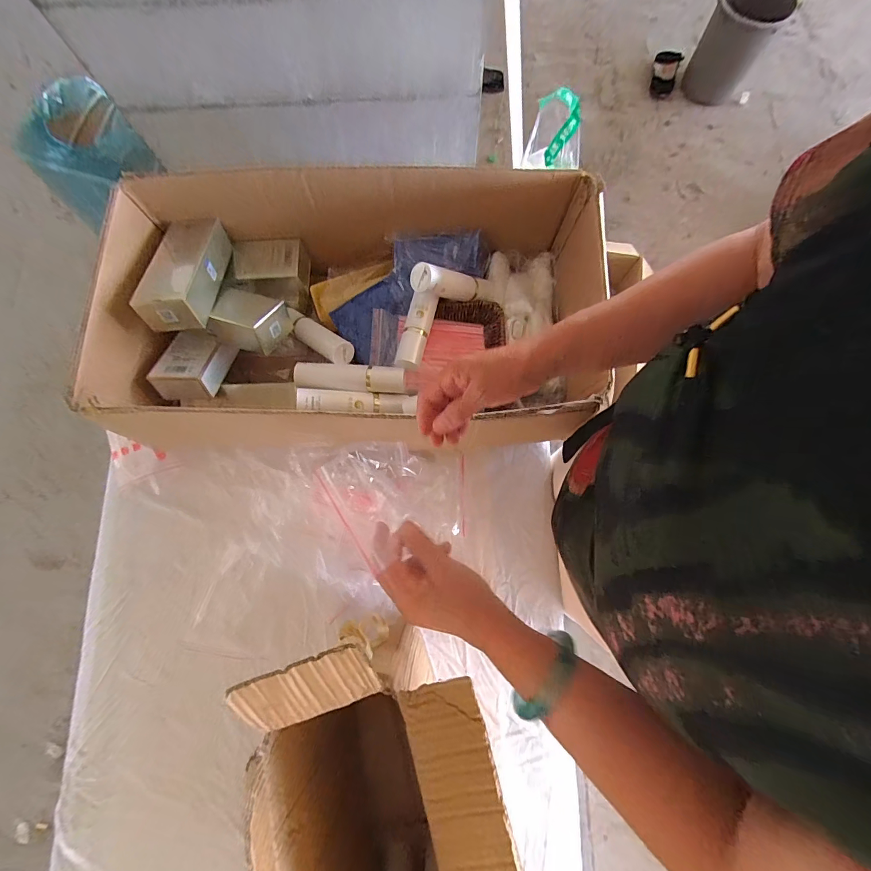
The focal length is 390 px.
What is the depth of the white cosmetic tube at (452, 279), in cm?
61.2
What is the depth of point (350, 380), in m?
0.59
